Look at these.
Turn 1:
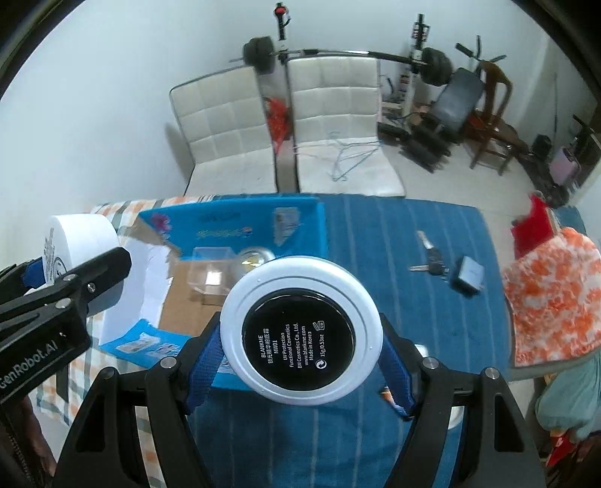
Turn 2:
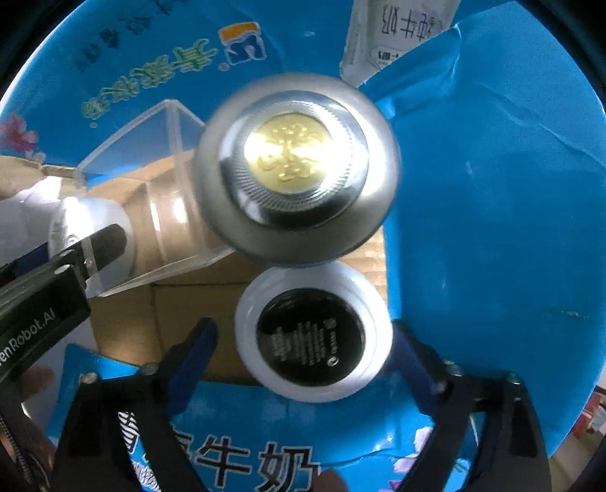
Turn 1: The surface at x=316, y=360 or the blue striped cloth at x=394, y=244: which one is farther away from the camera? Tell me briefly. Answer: The blue striped cloth at x=394, y=244 is farther.
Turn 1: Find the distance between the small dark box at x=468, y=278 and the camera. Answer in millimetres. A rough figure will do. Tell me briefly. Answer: Estimated at 331 millimetres.
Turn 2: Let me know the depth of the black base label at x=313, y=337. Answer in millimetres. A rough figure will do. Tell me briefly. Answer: Around 98 millimetres.
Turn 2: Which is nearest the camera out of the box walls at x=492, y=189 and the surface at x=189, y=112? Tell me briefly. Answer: The box walls at x=492, y=189 is nearer the lens.
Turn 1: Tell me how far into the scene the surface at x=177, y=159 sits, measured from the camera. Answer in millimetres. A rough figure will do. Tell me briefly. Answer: I'd say 1080 millimetres.
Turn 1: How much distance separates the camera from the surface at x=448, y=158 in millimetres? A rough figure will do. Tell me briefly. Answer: Roughly 1499 millimetres.
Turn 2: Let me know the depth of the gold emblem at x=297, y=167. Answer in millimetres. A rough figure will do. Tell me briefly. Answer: Somewhere near 60 millimetres.
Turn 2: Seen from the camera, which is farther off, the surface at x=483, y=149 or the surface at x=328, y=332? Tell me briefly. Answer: The surface at x=328, y=332 is further away.
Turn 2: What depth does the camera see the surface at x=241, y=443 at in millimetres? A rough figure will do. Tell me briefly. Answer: It's about 101 millimetres away.
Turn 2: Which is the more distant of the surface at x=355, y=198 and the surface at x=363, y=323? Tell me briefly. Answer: The surface at x=363, y=323 sits farther back.
